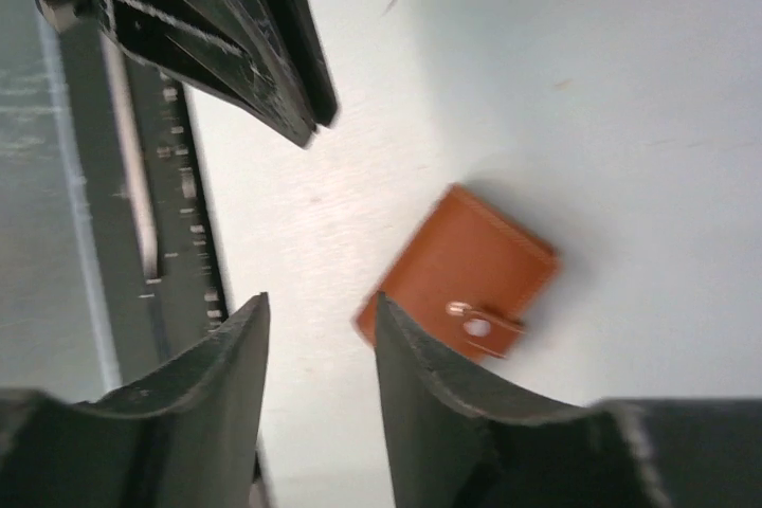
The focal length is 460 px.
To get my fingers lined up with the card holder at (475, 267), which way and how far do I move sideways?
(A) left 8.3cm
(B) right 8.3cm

B

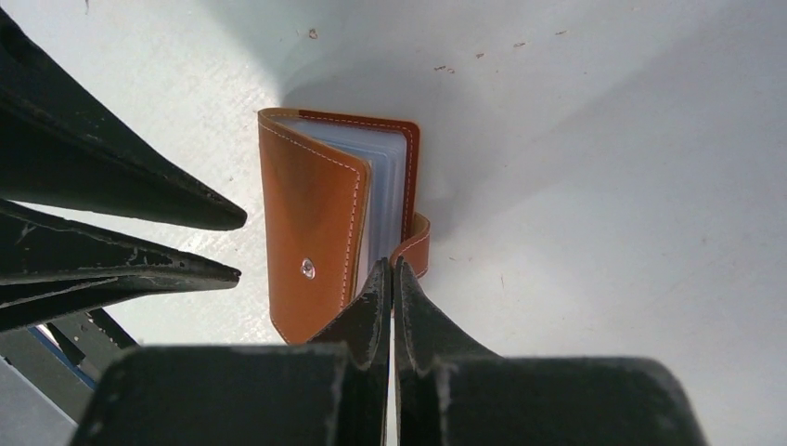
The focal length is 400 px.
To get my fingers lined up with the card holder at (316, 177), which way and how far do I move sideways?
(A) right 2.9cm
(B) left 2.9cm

B

